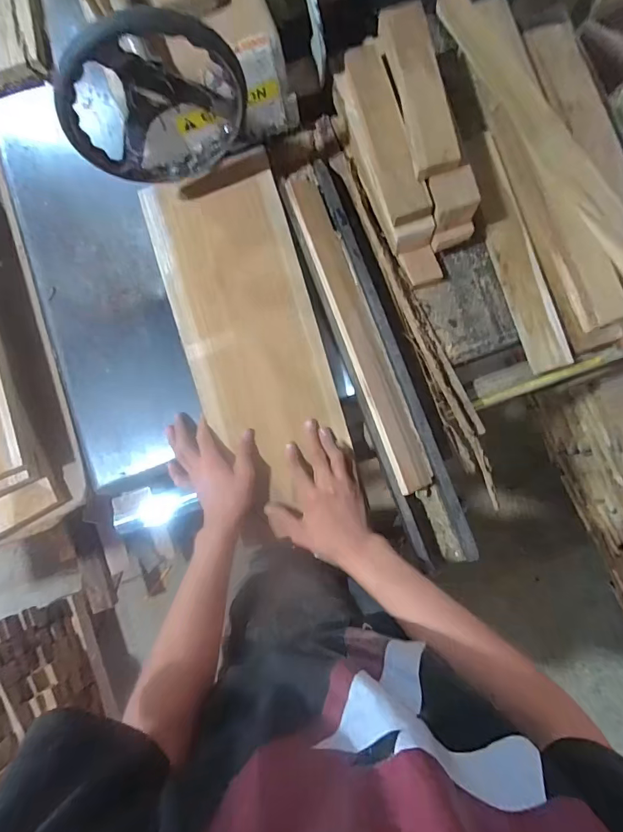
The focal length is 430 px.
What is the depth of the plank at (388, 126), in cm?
54.3
